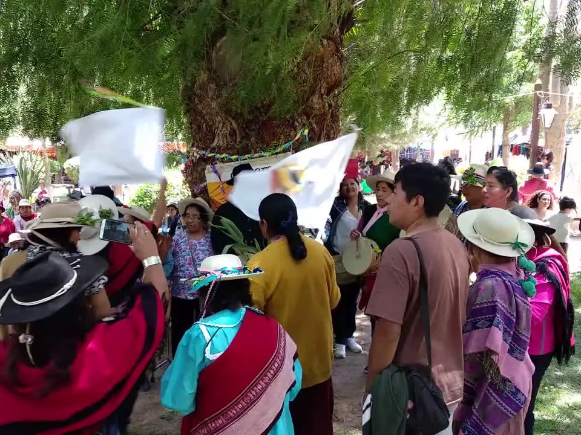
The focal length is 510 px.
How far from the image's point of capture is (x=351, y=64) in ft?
16.9

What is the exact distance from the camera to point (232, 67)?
385 cm

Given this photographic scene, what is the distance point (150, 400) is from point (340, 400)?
1.79 m

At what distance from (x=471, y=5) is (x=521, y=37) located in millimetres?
461

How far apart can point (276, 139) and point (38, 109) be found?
6.15 ft

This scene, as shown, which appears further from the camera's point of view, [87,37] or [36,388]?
[87,37]

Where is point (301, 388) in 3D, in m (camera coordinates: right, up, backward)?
(0.07, -1.06, -3.20)

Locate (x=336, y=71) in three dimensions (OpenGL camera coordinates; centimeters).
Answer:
(39, 125, -444)

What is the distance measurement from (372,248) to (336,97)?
4.78 ft

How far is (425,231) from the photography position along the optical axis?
102 inches

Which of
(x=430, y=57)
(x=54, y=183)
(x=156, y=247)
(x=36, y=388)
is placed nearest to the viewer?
(x=36, y=388)

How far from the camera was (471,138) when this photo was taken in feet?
15.2

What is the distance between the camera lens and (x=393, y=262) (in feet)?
8.03

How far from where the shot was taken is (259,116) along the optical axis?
4363 millimetres

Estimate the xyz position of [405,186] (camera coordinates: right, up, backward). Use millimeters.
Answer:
(578, 157, -2639)

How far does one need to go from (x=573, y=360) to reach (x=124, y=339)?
548 centimetres

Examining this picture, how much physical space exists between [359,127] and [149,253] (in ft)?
12.7

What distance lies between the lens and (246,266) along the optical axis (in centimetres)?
303

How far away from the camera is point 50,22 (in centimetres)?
320

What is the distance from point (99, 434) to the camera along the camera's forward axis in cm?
207

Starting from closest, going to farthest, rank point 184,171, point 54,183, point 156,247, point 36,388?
point 36,388, point 156,247, point 184,171, point 54,183

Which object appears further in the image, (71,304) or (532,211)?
(532,211)

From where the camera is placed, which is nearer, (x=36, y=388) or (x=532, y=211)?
(x=36, y=388)
